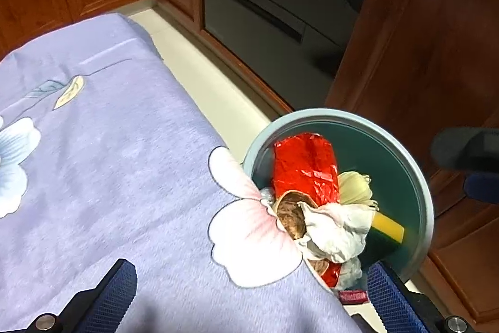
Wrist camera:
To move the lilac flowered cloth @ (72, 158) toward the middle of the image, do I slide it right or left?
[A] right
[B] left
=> A
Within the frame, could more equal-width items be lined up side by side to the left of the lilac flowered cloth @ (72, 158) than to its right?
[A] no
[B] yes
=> A
